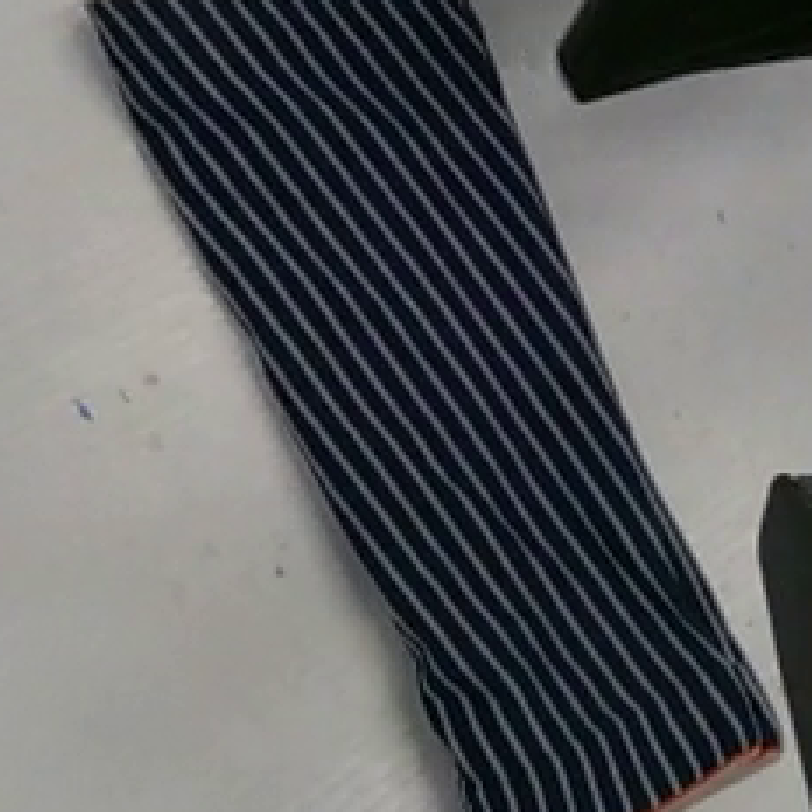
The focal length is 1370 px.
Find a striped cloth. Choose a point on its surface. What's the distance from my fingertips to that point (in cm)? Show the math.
Where the fingertips would meet: at (363, 499), depth ≈ 14.8 cm
Striped cloth: at (302, 71), depth ≈ 36.5 cm
Ahead = object depth - fingertip depth = 36.5 - 14.8 = 21.7 cm
Right of the fingertips ≈ -2.8 cm
Down from the fingertips ≈ -7.8 cm
Straight-line distance = √(ahead² + right² + down²) = √(21.7² + (-2.8)² + (-7.8)²) = 23.2 cm
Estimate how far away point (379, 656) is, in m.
0.35
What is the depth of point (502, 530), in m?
0.36
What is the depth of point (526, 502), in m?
0.36
